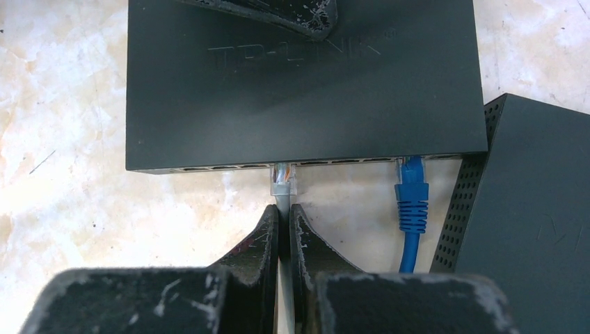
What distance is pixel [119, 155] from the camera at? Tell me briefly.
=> Close to 0.165 m.
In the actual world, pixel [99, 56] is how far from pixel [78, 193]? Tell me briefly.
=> Roughly 0.079 m in a straight line.
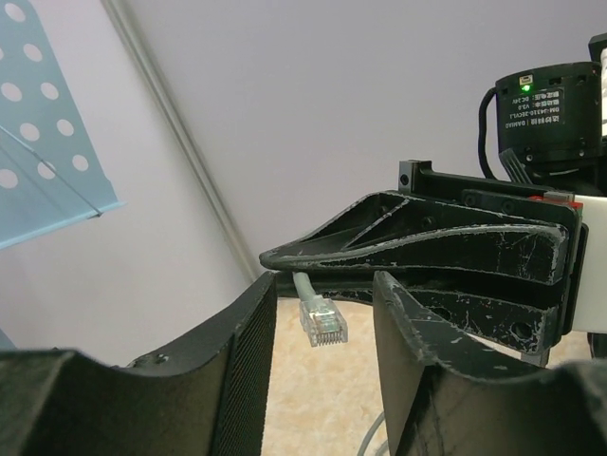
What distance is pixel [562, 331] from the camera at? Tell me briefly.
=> Close to 0.166 m.
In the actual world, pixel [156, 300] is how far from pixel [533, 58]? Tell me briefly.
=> Roughly 0.801 m in a straight line.
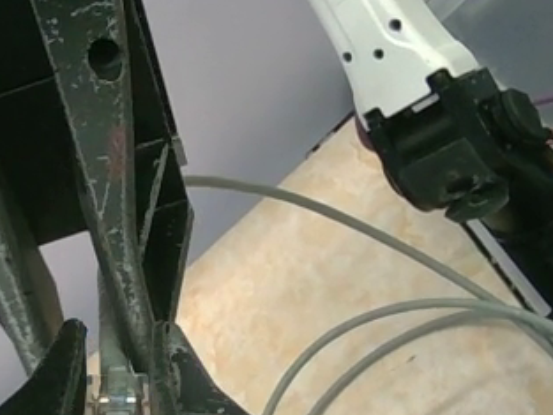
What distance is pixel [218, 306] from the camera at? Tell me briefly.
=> Close to 0.788 m.
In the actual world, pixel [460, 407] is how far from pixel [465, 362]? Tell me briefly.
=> Roughly 0.033 m in a straight line.
